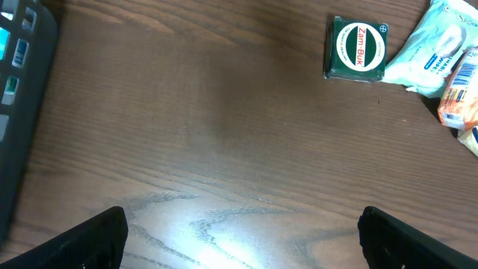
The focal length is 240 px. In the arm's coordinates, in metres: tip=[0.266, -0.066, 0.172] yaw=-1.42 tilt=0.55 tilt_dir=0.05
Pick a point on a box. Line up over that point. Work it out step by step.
Box: at (355, 45)
Going straight down, the gripper lands at: (230, 178)
Offset right in the picture ~ 0.135 m
Offset up in the picture ~ 0.146 m
Picture right, in the arm's axes = (cos(yaw), sin(yaw)) = (cos(-1.42), sin(-1.42)) = (0.150, -0.989)
Picture up, in the arm's axes = (-sin(yaw), cos(yaw)) = (0.989, 0.150)
Move = offset right * picture right + offset up * picture up = 0.135 * (0.150, -0.989) + 0.146 * (0.989, 0.150) = (0.165, -0.112) m
Target = tip + move = (0.266, -0.066) + (0.165, -0.112) = (0.431, -0.178) m
Distance to move = sqrt(0.165**2 + (-0.112)**2) = 0.199 m
Lined up to begin with (within 0.02 m)? 0.199 >= 0.02, so no
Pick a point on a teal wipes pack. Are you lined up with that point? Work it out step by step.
Teal wipes pack: at (444, 36)
Going straight down, the gripper lands at: (230, 178)
Offset right in the picture ~ 0.231 m
Offset up in the picture ~ 0.157 m
Picture right, in the arm's axes = (cos(yaw), sin(yaw)) = (cos(-1.42), sin(-1.42)) = (0.150, -0.989)
Picture up, in the arm's axes = (-sin(yaw), cos(yaw)) = (0.989, 0.150)
Move = offset right * picture right + offset up * picture up = 0.231 * (0.150, -0.989) + 0.157 * (0.989, 0.150) = (0.190, -0.205) m
Target = tip + move = (0.266, -0.066) + (0.190, -0.205) = (0.456, -0.271) m
Distance to move = sqrt(0.190**2 + (-0.205)**2) = 0.280 m
Lined up (within 0.02 m)? 0.280 >= 0.02, so no
